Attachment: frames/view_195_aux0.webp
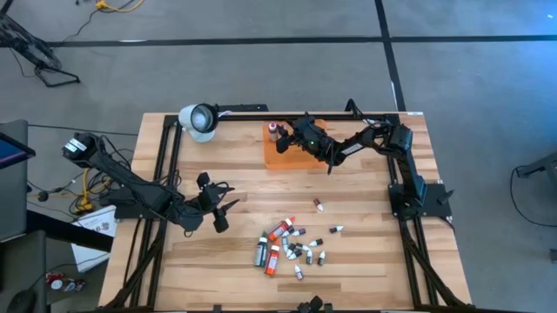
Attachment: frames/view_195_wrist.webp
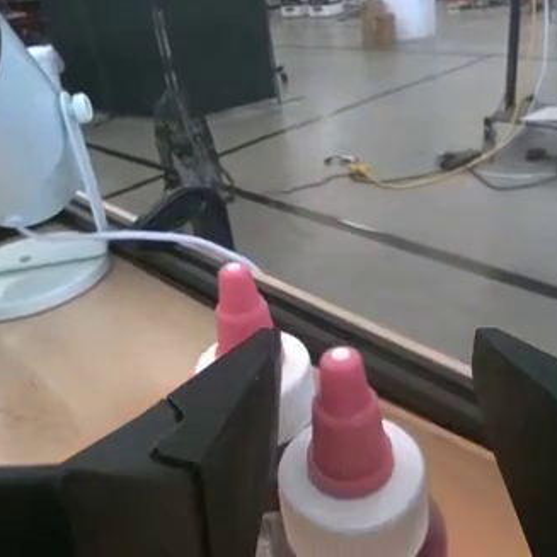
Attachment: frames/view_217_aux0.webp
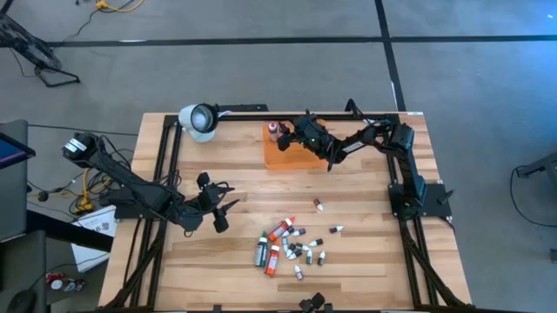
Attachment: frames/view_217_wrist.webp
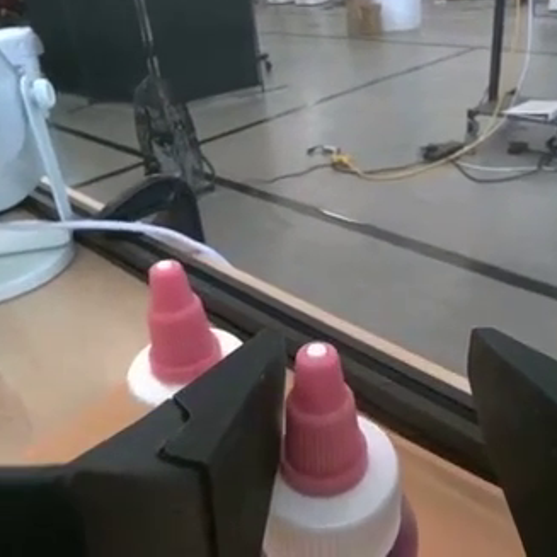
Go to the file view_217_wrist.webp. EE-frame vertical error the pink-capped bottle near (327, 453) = down 0.3 inches
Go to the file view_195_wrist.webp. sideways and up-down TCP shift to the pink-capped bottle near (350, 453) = left 0.3 inches / down 0.3 inches
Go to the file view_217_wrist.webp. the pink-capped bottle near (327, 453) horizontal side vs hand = left
